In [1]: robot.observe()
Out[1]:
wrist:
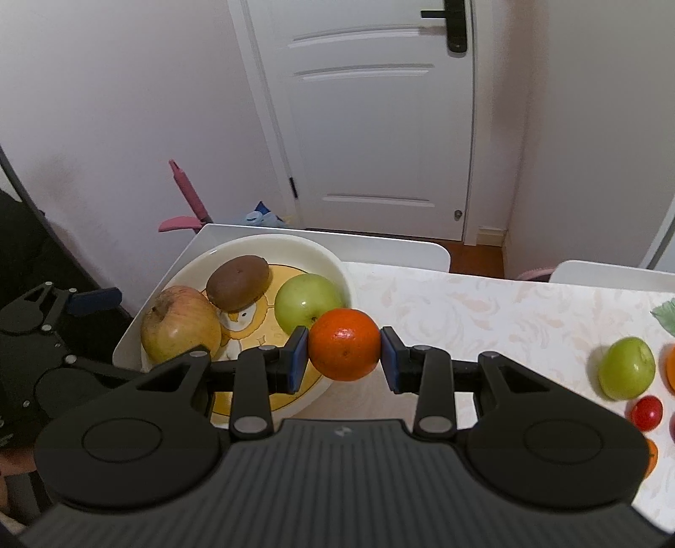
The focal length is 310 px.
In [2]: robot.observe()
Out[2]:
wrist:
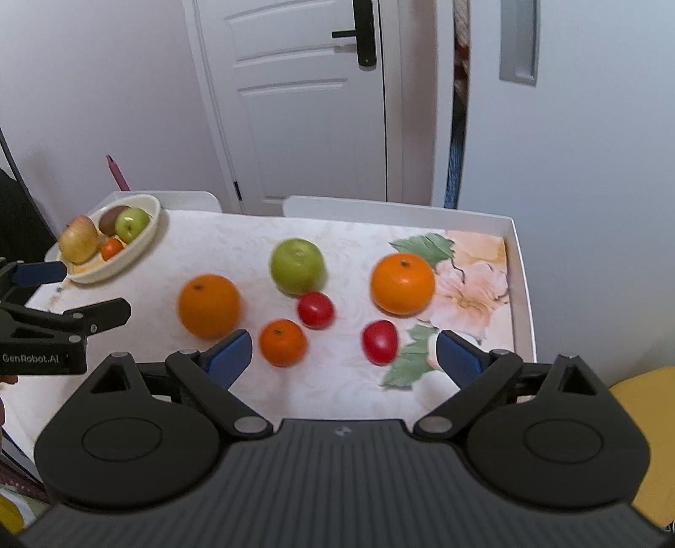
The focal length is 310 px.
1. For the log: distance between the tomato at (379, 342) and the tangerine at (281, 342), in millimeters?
Approx. 75 mm.
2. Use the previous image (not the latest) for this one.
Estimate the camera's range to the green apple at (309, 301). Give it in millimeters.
Approx. 229 mm.
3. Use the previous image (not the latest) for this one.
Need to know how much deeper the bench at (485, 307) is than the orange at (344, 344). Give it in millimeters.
Approx. 134 mm.
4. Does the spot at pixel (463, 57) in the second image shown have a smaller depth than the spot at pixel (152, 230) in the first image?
Yes.
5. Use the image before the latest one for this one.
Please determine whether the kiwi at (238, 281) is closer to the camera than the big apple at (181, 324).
No.
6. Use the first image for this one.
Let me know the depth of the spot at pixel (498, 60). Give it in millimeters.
Approx. 760 mm.
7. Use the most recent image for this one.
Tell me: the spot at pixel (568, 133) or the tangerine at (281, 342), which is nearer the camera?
The tangerine at (281, 342).
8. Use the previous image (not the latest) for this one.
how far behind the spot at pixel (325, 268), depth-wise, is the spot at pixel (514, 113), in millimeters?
Approx. 585 mm.
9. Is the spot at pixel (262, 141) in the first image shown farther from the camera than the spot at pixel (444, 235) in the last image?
Yes.
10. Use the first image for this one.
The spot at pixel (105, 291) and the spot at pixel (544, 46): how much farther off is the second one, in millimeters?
Approx. 370 mm.
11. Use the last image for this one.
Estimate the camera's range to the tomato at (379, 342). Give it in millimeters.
Approx. 233 mm.
